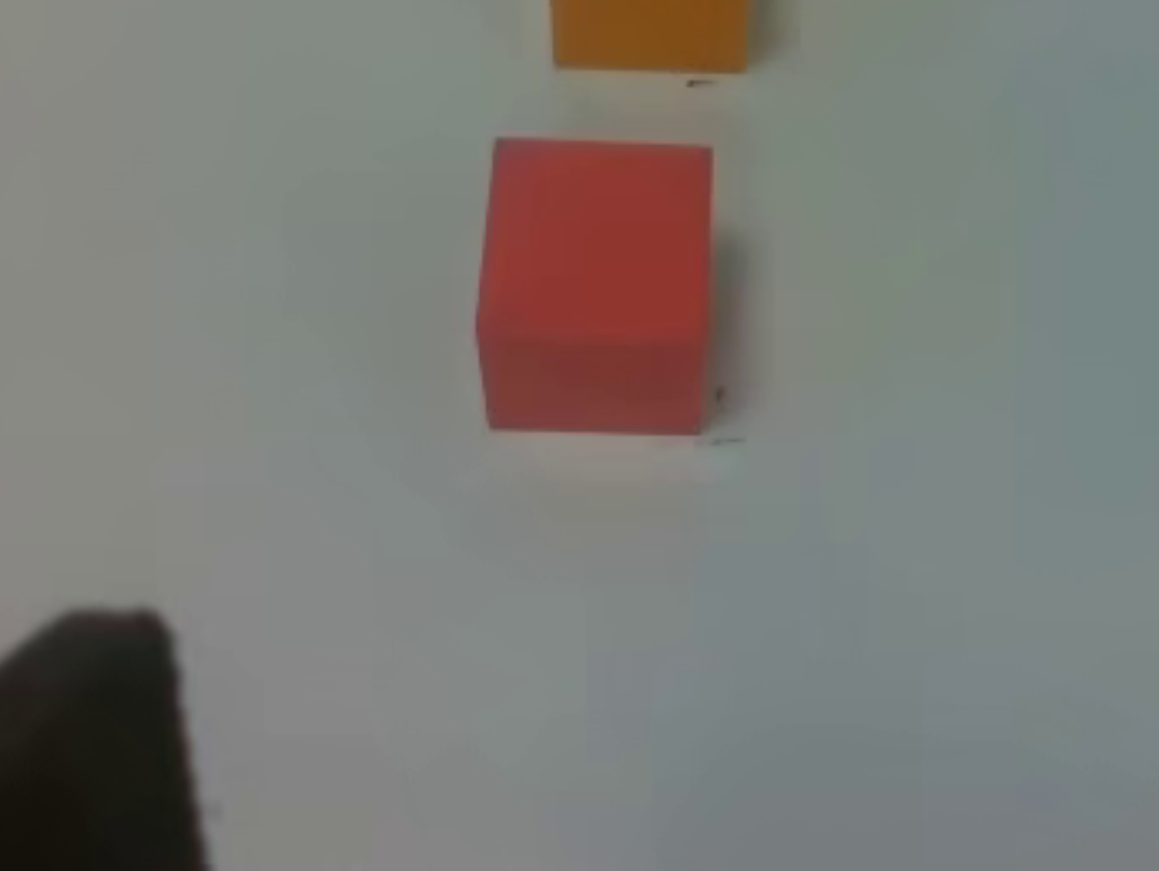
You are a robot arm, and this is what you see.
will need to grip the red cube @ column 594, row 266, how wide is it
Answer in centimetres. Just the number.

4.1

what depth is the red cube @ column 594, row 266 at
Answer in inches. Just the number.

14.3

